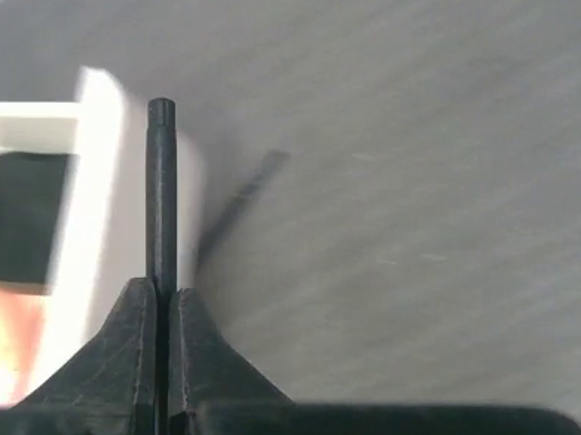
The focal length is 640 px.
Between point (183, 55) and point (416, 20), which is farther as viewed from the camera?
point (183, 55)

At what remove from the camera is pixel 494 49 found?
1.119ft

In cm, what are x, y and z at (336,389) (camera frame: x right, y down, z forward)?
(2.1, 8.5, 32.4)

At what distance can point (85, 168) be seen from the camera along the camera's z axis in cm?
22.6

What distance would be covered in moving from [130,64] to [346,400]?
249 millimetres

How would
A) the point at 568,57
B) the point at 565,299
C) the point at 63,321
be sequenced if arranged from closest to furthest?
the point at 63,321 → the point at 565,299 → the point at 568,57

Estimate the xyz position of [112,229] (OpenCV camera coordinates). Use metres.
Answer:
(-0.065, 0.004, 0.228)

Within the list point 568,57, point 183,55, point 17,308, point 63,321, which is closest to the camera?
point 63,321

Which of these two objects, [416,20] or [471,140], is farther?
[416,20]

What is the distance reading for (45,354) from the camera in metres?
0.211

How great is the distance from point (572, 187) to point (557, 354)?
0.075 metres

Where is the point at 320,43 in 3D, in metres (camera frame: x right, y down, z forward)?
(0.015, -0.099, 0.374)

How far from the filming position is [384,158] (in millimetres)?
346

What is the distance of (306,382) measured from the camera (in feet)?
1.081

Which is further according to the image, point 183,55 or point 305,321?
point 183,55

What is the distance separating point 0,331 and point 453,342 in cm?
21.1

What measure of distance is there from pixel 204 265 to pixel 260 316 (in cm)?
4.6

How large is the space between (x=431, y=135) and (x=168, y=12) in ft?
0.625

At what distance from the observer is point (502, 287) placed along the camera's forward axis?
313 millimetres

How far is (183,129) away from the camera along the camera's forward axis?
0.389 metres

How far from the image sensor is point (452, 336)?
0.315 m

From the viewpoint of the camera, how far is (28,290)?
27.5 centimetres

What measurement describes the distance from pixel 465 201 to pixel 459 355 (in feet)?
0.241
